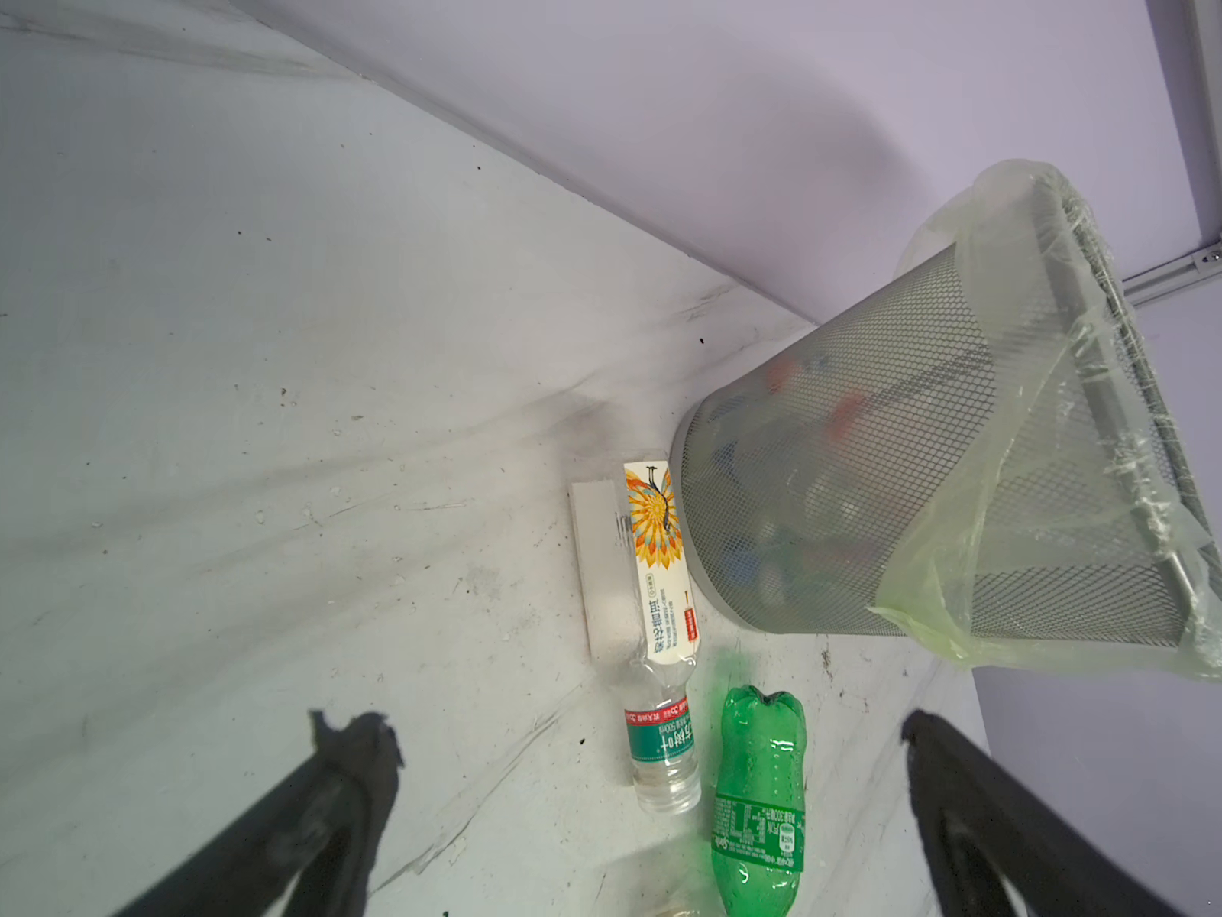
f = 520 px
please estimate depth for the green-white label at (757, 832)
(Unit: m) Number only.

0.329

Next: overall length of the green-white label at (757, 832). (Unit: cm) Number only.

5.8

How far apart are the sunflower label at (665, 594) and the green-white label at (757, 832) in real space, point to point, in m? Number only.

0.159

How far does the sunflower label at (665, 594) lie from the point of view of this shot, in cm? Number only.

31.3

